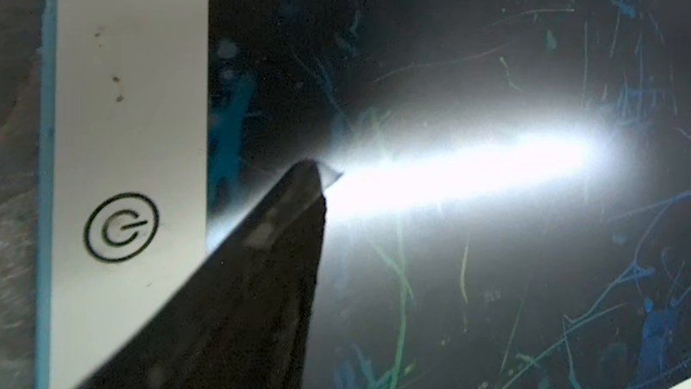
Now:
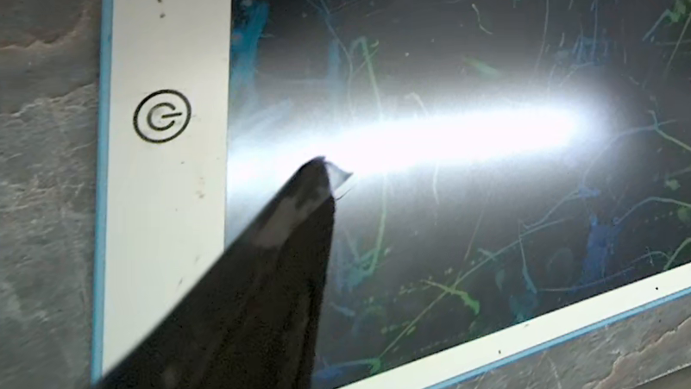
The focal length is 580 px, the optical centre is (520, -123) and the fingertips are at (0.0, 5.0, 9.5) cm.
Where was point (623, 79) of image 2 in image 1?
[674, 134]
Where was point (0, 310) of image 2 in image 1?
out of view
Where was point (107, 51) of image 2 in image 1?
[48, 149]
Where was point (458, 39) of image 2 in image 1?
[485, 100]
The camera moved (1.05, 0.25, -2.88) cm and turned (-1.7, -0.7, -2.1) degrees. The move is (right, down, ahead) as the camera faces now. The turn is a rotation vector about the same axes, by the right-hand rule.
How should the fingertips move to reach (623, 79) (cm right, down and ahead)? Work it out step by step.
In image 1: (674, 134)
Lens distortion: small
With the camera's turn undone = (674, 134) rotated by (1.7, 0.7, 2.1) degrees = (670, 120)
Disparity in x = 670 - 623 = 47 px
Pixels from centre = 670 - 520 = 150 px
Depth = (focal length * move right - pixels from centre * move ahead) / disparity = (580 * 1.05 - 150 * (-2.88)) / 47 = (609 - (-432)) / 47 = 1041 / 47 = 22.1 cm
Right of the camera ~ 3.9 cm
Down from the camera ~ 7.2 cm
Offset = (right, down, depth) - fingertips = (3.9, 7.2, 22.1) - (0.0, 5.0, 9.5) = (3.9, 2.2, 12.6) cm
Between the fingers? no
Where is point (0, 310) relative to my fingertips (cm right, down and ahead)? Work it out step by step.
In image 1: out of view, so can't triangulate
Depth ~ 14.1 cm
Right of the camera ~ -12.7 cm
Down from the camera ~ 9.9 cm
Offset = (right, down, depth) - fingertips = (-12.7, 9.9, 14.1) - (0.0, 5.0, 9.5) = (-12.7, 4.9, 4.6) cm
Between the fingers? no
